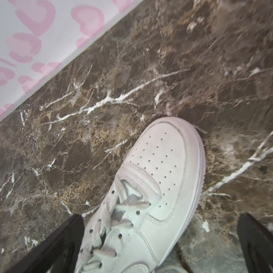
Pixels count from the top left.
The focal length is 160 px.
How far am I from the shoe at x=154, y=186, measured at the fingertips? (Unit: inches) Answer: 2.5 in
